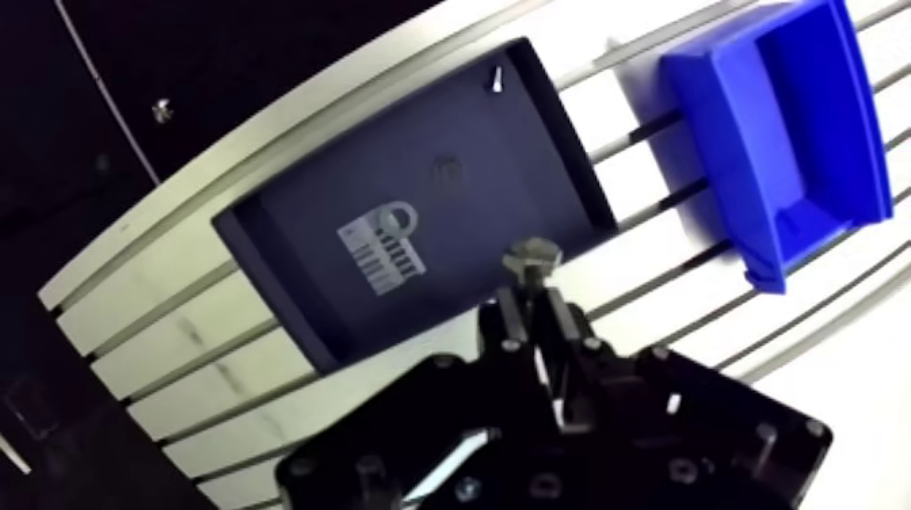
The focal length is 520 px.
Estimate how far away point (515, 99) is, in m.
0.286
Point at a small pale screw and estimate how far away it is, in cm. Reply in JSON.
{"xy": [498, 77], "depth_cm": 27.8}
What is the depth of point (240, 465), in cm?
41.2
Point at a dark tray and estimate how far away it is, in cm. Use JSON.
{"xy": [448, 148], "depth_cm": 29.7}
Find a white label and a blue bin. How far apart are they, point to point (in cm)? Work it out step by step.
White label: pixel (384, 244), depth: about 31.9 cm
Blue bin: pixel (712, 121), depth: about 25.1 cm
Offset in the image plane: about 19.6 cm
Depth offset = 31.9 - 25.1 = 6.8 cm
Straight-line distance = sqrt(offset in the image plane^2 + depth offset^2) = sqrt(19.6^2 + 6.8^2) = 20.7 cm
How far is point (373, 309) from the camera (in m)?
0.336
